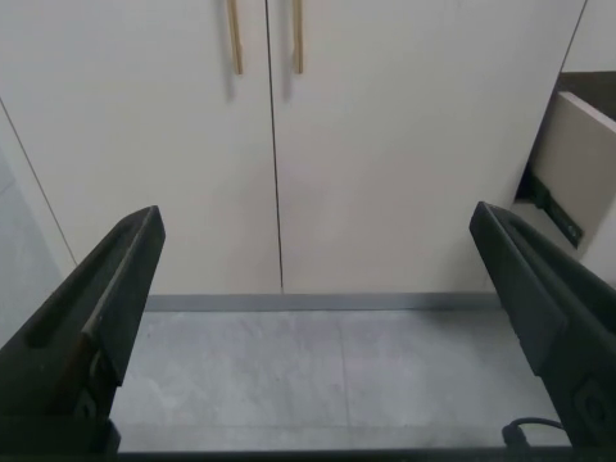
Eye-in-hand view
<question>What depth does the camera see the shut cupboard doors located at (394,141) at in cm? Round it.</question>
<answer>67cm</answer>
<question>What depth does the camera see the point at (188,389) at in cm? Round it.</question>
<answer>81cm</answer>
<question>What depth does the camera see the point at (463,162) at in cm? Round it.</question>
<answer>70cm</answer>
